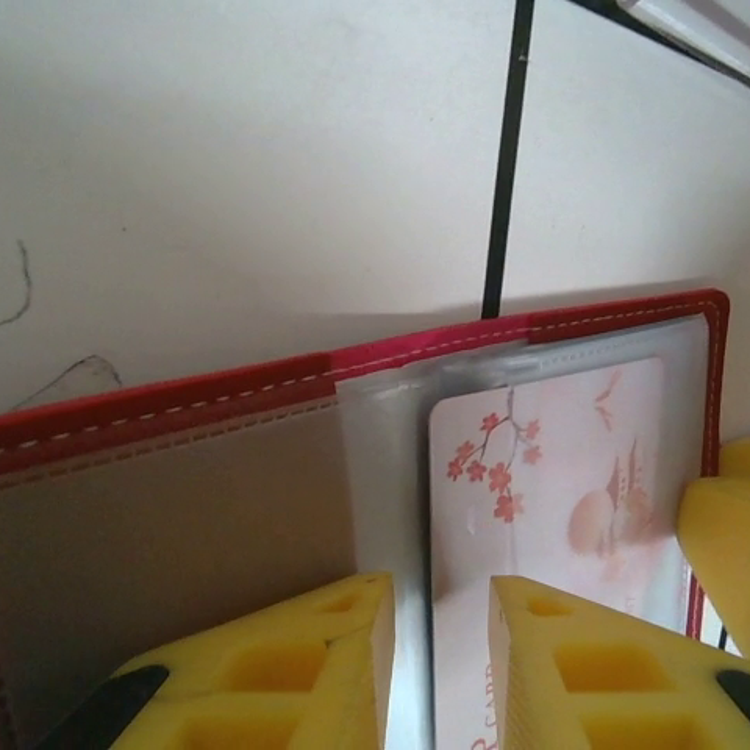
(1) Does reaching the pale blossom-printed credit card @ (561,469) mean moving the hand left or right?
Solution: Right.
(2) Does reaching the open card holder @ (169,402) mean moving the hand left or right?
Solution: Left.
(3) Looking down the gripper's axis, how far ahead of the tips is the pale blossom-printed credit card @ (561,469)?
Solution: 1.1 inches.
